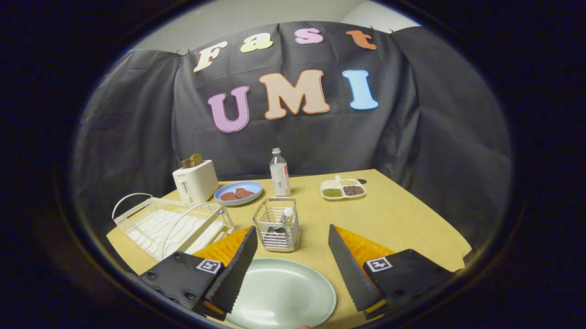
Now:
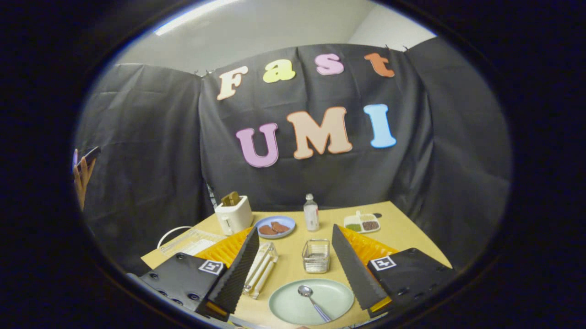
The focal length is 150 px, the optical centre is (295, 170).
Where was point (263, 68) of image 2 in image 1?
[242, 41]
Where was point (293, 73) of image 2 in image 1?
[270, 43]
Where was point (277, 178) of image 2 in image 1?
[248, 143]
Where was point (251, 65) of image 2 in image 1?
[230, 40]
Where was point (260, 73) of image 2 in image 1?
[238, 45]
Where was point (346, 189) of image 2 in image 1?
[324, 155]
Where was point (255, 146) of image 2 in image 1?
[226, 110]
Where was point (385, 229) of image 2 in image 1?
[372, 196]
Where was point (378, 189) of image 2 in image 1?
[360, 154]
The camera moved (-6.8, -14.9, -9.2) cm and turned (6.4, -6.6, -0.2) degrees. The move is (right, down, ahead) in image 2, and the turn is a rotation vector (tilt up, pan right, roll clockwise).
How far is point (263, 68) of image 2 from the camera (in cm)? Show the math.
In image 1: (242, 41)
Lens distortion: too large to triangulate
Depth ≈ 87.7 cm
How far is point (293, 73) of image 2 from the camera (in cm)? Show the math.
In image 1: (270, 43)
Lens distortion: too large to triangulate
Depth ≈ 84.7 cm
